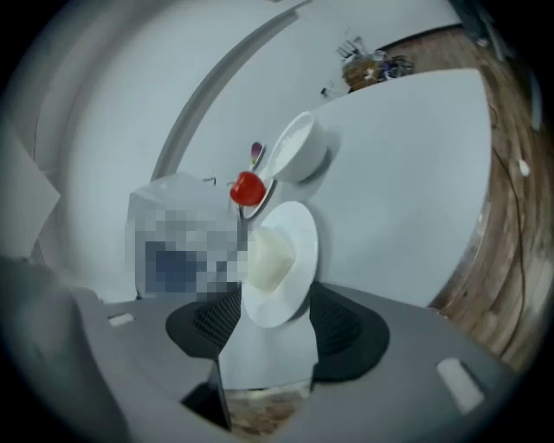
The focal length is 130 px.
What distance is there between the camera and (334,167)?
0.456 ft

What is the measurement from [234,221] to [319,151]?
0.862 feet

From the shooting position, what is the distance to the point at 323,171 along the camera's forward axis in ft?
0.509

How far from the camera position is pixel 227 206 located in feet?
1.301

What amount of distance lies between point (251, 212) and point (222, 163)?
3.639 feet

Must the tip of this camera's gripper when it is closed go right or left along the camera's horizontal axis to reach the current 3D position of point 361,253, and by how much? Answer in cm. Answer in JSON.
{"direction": "right", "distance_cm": 6.8}

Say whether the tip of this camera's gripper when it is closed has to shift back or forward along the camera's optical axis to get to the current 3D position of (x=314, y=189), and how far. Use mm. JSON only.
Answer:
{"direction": "forward", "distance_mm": 53}

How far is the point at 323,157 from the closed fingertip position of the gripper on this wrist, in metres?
0.151

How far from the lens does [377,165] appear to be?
9.1 cm

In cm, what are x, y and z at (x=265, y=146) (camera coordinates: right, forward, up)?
(-5.2, 56.0, 33.6)

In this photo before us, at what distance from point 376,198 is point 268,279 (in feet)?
0.428

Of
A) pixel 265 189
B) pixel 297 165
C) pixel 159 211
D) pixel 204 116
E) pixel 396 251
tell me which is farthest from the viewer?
pixel 204 116

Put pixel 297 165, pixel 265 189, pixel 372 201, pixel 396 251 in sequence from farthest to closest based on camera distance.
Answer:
pixel 265 189, pixel 297 165, pixel 372 201, pixel 396 251

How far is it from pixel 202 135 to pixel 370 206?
4.727 ft

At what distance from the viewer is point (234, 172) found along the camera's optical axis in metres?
1.242

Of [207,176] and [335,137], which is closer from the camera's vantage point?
[335,137]

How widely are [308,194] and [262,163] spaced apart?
1.296 ft

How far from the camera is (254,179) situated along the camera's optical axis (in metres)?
0.275

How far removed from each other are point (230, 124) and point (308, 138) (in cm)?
133.7

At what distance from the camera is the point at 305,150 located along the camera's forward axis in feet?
0.437

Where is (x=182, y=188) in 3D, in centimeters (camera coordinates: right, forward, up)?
(-26.0, 31.0, 8.5)

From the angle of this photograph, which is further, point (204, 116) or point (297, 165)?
point (204, 116)

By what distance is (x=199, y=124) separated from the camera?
3.169 feet

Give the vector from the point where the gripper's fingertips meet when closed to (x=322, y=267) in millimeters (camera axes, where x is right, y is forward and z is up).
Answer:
(47, 2, 10)

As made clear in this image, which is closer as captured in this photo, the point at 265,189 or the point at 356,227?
the point at 356,227

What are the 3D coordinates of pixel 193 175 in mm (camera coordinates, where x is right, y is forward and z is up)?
(-816, 1124, 432)

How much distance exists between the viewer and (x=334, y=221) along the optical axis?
0.379 ft
